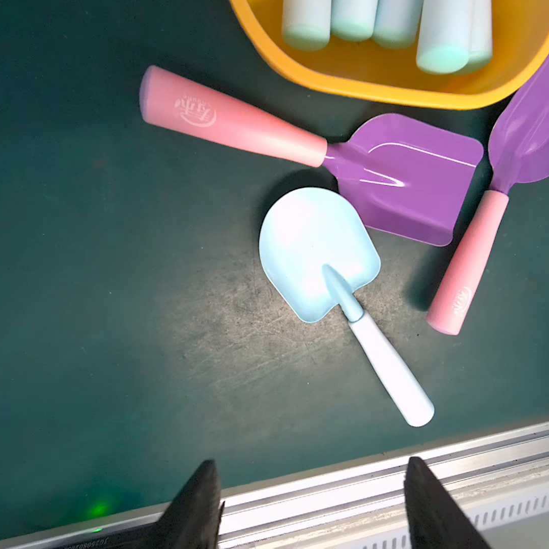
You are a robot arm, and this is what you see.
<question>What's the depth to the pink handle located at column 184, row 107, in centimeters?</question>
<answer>around 17.3 centimeters</answer>
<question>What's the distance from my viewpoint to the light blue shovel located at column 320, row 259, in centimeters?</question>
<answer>around 24.0 centimeters</answer>
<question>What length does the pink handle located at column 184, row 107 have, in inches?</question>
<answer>around 4.1 inches</answer>
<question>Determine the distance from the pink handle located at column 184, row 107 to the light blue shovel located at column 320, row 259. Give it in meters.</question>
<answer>around 0.121 meters</answer>
